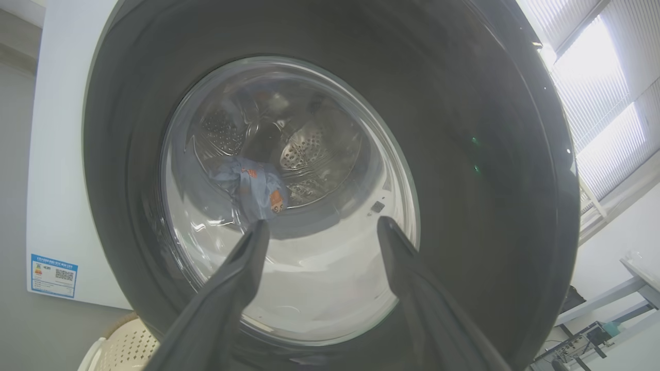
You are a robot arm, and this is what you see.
Prompt: Tell me which of point column 93, row 305 and point column 101, row 57 is more distant from the lens. Tell me briefly.
Response: Point column 93, row 305 is the farther one.

Prompt: Based on this photo, what's the distance between point column 101, row 57 and point column 108, row 320 in cm? Tell me briefly.
Response: About 48.8 centimetres.

Prompt: Can you tell me which is farther away, point column 75, row 101 or point column 59, row 195? Tell me briefly.
Response: point column 59, row 195

Prompt: Going by depth from the camera, is point column 100, row 359 the nearer one relative to point column 99, row 77? True or false?
Response: False

